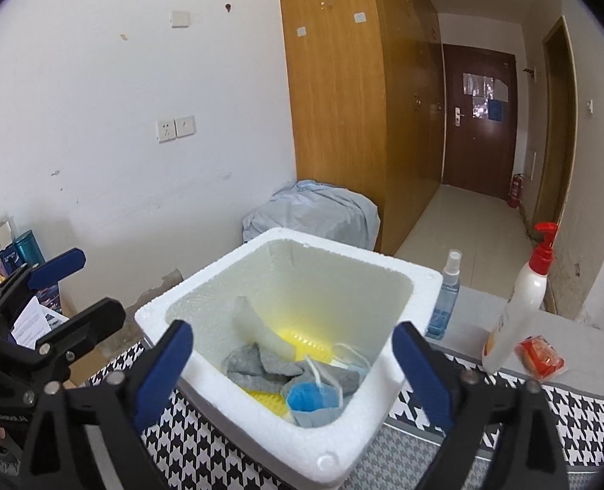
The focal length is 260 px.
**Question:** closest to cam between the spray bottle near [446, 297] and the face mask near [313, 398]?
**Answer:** The face mask

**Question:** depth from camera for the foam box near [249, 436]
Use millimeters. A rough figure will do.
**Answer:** About 91 millimetres

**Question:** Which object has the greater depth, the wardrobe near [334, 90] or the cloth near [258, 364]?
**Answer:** The wardrobe

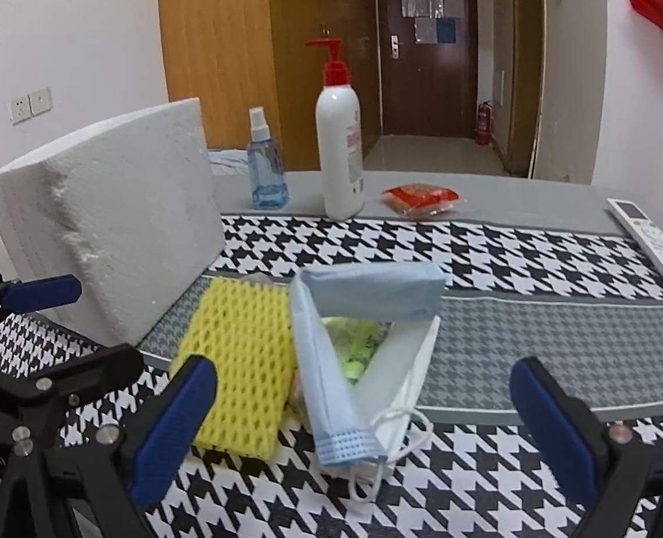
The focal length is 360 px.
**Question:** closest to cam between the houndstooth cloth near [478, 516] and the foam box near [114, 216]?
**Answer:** The houndstooth cloth

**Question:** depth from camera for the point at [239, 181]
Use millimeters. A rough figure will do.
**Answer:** About 542 millimetres

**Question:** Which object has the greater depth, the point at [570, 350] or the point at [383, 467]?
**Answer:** The point at [570, 350]

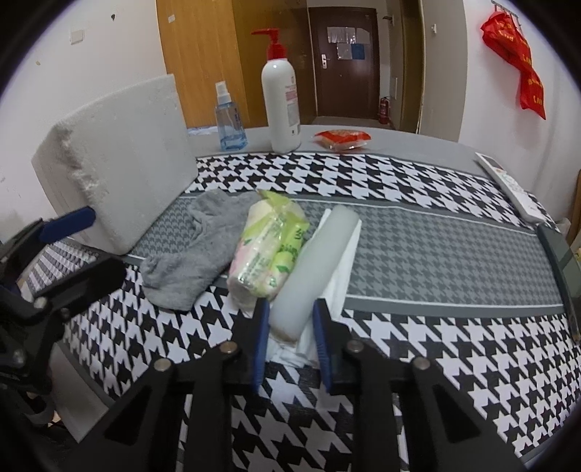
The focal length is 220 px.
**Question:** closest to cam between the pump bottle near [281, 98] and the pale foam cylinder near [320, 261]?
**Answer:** The pale foam cylinder

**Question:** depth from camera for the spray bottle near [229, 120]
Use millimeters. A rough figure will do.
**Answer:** About 320 millimetres

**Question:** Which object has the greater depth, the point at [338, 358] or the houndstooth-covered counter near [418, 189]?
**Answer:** The houndstooth-covered counter near [418, 189]

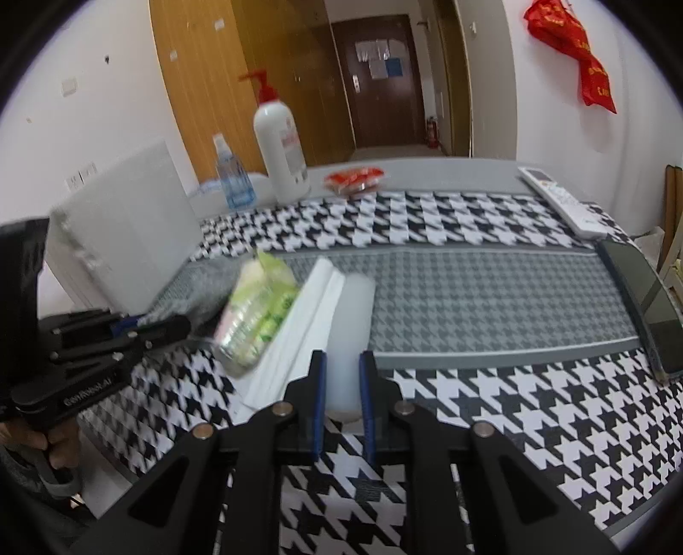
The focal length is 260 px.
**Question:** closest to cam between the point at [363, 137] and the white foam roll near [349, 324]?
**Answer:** The white foam roll near [349, 324]

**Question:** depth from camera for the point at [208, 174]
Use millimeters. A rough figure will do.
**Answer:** About 1400 millimetres

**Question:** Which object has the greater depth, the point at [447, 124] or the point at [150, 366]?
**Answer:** The point at [447, 124]

